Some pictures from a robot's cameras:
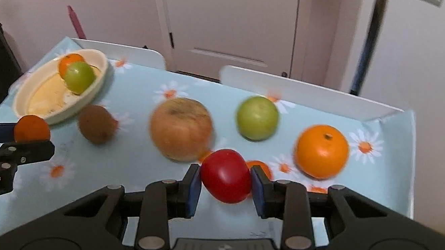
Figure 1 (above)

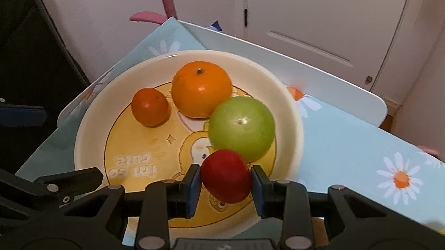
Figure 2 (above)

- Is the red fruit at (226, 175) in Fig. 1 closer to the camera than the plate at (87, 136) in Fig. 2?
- Yes
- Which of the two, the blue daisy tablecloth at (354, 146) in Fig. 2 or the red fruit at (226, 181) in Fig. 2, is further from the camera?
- The blue daisy tablecloth
